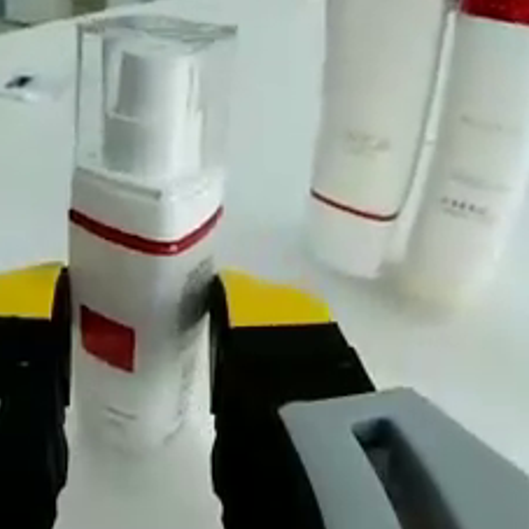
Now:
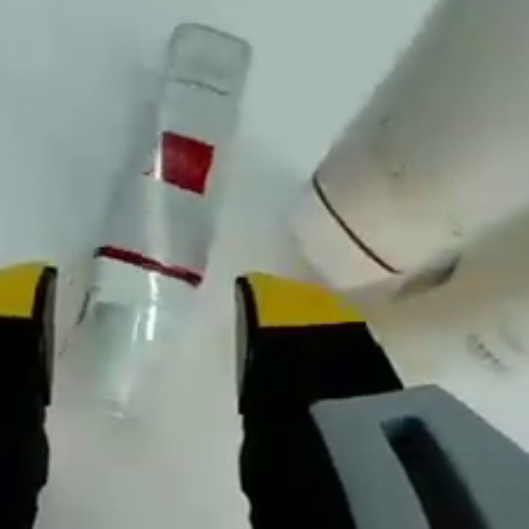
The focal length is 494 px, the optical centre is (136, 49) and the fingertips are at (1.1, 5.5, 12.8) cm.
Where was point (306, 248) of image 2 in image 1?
[320, 254]
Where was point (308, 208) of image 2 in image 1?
[316, 219]
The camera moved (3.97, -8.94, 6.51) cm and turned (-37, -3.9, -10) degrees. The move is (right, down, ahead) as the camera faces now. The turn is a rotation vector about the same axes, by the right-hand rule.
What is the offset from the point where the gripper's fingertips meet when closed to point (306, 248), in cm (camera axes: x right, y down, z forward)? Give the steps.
Same point in image 1: (320, 254)
Lens distortion: noticeable, but triangulation still works here
Without the rotation = (320, 254) rotated by (37, 3.9, 10) degrees = (337, -45)
Shift in y = -45 - 248 = -293 px
Pixels from centre = -45 - 49 = -94 px
Depth = (focal length * move down - pixels from centre * move ahead) / shift = (494 * (-8.94) - (-94) * 6.51) / (-293) = (-4416.36 - (-611.94)) / (-293) = -3804.42 / (-293) = 13.0 cm
Right of the camera: about 5.0 cm
Down from the camera: about 5.8 cm
From the fingertips = (right, down, depth) - fingertips = (5.0, 5.8, 13.0) - (1.1, 5.5, 12.8) = (3.9, 0.3, 0.2) cm
Between the fingers? maybe
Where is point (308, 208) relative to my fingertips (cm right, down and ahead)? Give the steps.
Same point in image 1: (316, 219)
Lens distortion: noticeable, but triangulation still works here
Without the rotation = (316, 219) rotated by (37, 3.9, 10) degrees = (347, -77)
Shift in y = -77 - 208 = -285 px
Pixels from centre = -77 - 49 = -126 px
Depth = (focal length * move down - pixels from centre * move ahead) / shift = (494 * (-8.94) - (-126) * 6.51) / (-285) = (-4416.36 - (-820.26)) / (-285) = -3596.1 / (-285) = 12.6 cm
Right of the camera: about 4.8 cm
Down from the camera: about 4.4 cm
From the fingertips = (right, down, depth) - fingertips = (4.8, 4.4, 12.6) - (1.1, 5.5, 12.8) = (3.7, -1.1, -0.2) cm
Between the fingers? maybe
